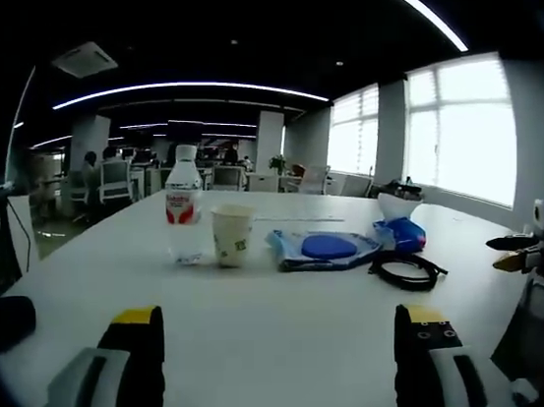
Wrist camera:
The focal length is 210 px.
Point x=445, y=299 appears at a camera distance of 19.6 centimetres.
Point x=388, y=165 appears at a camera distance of 283.7 centimetres.
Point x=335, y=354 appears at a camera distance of 14.1 centimetres.
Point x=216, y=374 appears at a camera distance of 11.5 centimetres.
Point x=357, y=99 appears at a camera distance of 365.9 centimetres.
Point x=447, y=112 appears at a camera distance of 171.4 centimetres.
